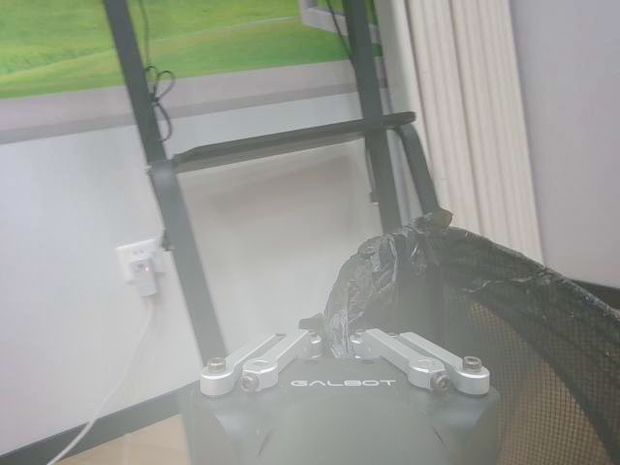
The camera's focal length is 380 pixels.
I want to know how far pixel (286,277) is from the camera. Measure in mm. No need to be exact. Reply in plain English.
The z-distance from the camera to pixel (286,277) is 1014 millimetres.
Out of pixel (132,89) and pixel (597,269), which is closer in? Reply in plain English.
Depth-wise, of pixel (132,89) and pixel (597,269), the nearer is pixel (132,89).
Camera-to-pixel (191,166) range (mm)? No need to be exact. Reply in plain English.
Pixel (191,166) lies at roughly 699 millimetres from the camera.
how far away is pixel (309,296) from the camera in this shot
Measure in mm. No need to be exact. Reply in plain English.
From where the picture was taken, pixel (309,296) is about 1044 millimetres away.
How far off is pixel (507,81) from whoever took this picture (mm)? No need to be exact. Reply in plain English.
The photo places pixel (507,81) at a depth of 1027 millimetres.
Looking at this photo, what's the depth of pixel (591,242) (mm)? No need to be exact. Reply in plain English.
The camera sees pixel (591,242) at a depth of 1023 millimetres.
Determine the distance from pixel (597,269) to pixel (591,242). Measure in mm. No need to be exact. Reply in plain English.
Pixel (591,242) lies at a distance from pixel (597,269) of about 77 millimetres.
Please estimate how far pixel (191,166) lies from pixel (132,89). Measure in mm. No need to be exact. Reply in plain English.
Taking depth into account, pixel (191,166) and pixel (132,89) are 186 millimetres apart.
